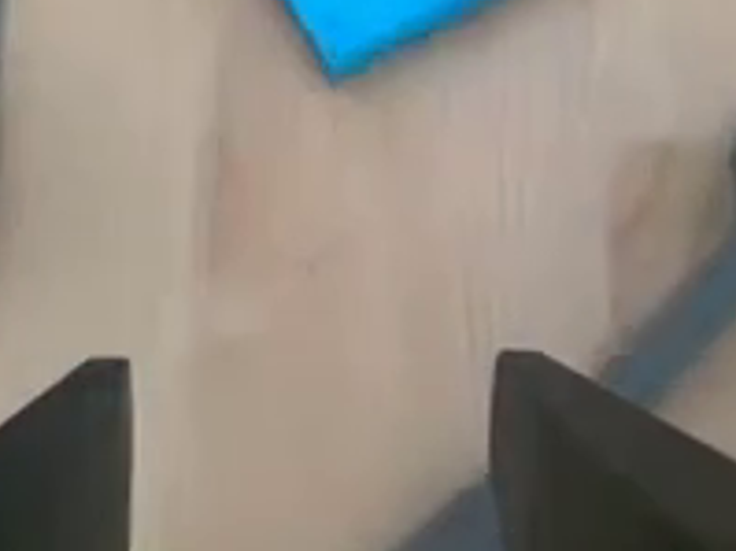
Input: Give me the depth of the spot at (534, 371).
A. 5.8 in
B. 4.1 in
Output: B
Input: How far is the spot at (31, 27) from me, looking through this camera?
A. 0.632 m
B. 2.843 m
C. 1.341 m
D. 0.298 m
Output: D
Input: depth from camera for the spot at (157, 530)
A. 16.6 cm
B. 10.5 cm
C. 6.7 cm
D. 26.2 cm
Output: D
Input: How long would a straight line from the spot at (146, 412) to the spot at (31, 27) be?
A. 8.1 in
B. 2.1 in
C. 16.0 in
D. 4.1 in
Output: D
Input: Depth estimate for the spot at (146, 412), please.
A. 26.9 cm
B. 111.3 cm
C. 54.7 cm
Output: A
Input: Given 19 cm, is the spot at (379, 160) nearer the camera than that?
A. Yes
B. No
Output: B
